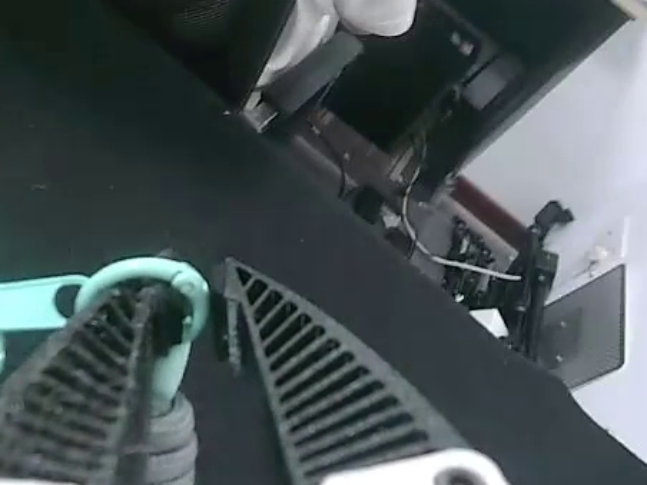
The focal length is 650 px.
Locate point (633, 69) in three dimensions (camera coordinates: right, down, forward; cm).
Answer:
(63.2, -35.7, 137.4)

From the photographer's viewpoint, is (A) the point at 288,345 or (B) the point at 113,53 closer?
(A) the point at 288,345

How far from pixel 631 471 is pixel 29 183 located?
37.5 cm

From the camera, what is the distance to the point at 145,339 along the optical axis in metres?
0.11

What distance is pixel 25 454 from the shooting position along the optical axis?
80mm

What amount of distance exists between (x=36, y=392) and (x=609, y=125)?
4.847ft

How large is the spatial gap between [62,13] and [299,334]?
351 mm

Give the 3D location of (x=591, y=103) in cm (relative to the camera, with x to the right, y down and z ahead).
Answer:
(57.7, -30.2, 144.7)

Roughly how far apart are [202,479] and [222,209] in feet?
0.47

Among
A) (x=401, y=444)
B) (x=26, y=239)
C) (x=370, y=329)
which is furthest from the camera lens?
(x=370, y=329)

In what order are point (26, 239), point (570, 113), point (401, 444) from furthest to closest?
point (570, 113)
point (26, 239)
point (401, 444)

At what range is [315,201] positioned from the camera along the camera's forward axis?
0.40m

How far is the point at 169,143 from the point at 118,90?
0.149 ft

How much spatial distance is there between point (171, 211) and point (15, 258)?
85mm

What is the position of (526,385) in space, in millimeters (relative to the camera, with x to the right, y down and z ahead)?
(118, 83, 404)

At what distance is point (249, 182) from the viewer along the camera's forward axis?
1.257ft

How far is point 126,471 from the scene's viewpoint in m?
0.09

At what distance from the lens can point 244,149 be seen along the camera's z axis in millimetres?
395

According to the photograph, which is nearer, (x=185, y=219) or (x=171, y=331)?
(x=171, y=331)

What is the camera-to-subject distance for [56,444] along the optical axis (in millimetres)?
82

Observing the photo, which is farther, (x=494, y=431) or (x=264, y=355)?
(x=494, y=431)

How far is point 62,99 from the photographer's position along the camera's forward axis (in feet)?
1.13

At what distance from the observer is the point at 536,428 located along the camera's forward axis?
15.32 inches
